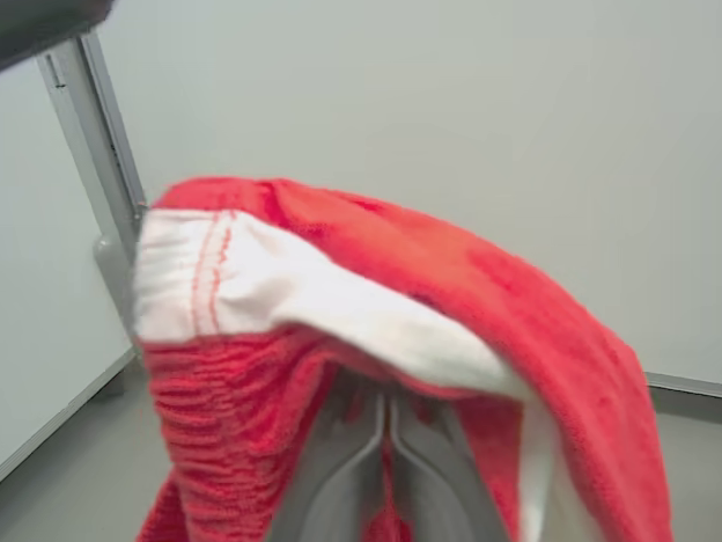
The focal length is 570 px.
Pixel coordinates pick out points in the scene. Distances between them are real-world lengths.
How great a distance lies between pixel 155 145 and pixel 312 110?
0.24 metres

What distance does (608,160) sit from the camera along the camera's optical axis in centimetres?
57.9

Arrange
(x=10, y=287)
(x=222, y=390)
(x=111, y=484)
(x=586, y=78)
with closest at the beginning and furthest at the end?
(x=222, y=390) < (x=586, y=78) < (x=10, y=287) < (x=111, y=484)

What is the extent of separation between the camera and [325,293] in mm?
95

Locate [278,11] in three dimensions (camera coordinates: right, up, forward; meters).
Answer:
(-0.088, 0.277, 0.622)

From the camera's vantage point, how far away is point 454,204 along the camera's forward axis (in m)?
0.66

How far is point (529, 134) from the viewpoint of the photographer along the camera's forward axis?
0.59 m

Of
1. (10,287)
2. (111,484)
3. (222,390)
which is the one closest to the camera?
(222,390)

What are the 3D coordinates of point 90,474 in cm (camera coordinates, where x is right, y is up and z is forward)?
(-35.1, -26.4, 72.1)

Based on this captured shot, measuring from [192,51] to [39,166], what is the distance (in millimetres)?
218

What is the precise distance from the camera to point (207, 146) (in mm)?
745

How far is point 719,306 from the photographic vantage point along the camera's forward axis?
60.9 cm

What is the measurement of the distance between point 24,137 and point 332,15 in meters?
0.35

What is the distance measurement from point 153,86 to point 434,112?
1.183ft

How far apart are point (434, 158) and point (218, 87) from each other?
0.28m

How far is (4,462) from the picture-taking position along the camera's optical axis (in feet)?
2.08

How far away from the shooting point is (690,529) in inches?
22.61

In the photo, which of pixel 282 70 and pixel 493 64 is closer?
pixel 493 64

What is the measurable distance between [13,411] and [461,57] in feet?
2.06

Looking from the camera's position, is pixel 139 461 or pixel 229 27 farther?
pixel 139 461

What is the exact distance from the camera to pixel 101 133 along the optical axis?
2.527 feet

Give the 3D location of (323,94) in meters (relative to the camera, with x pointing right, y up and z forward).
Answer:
(-0.042, 0.198, 0.652)

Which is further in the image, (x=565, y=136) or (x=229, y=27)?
(x=229, y=27)
